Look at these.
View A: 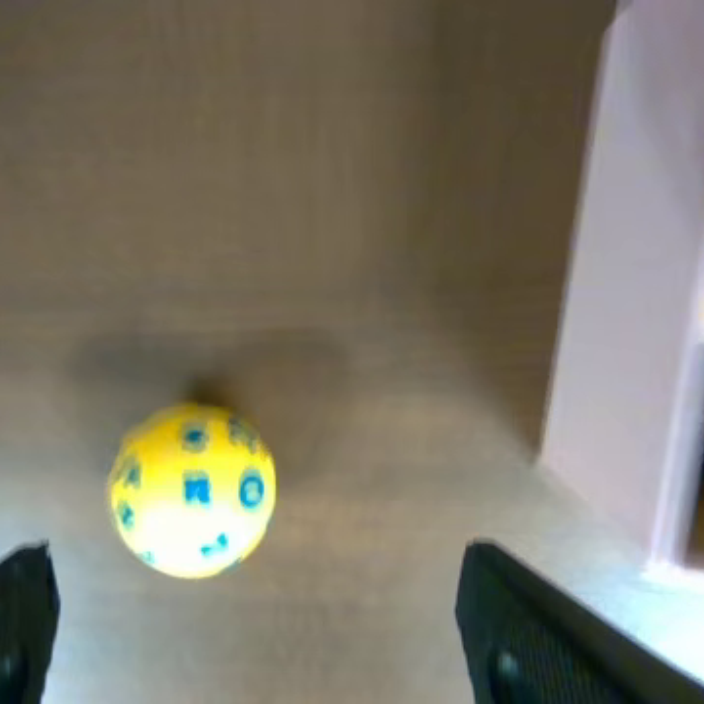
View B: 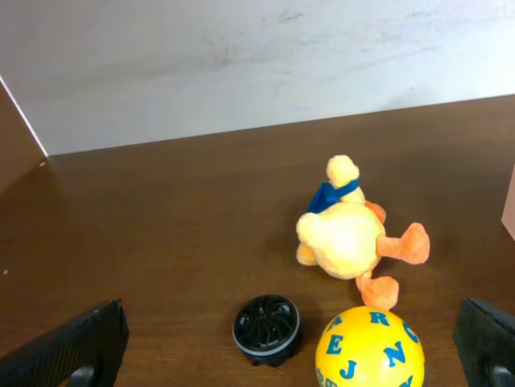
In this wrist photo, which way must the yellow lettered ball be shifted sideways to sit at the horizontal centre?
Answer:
left
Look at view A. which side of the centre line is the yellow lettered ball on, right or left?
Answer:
left
